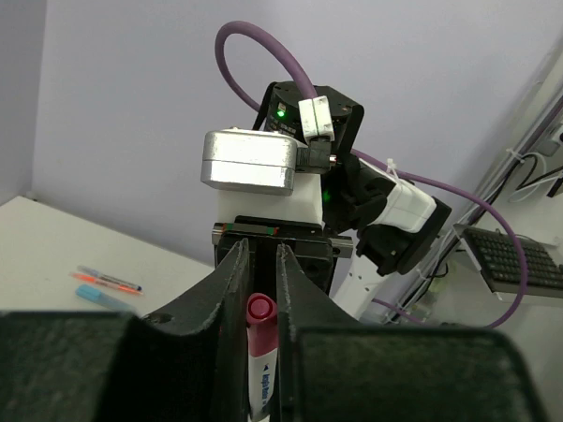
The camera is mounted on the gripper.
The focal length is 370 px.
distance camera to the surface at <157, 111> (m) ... 0.814
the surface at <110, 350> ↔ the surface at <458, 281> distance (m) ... 1.164
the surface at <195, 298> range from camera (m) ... 0.089
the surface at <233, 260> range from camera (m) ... 0.120
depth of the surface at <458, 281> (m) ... 1.055
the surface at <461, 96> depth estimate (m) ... 0.781
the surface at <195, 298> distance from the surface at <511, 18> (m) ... 0.878
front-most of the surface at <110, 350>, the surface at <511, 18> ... surface at <110, 350>
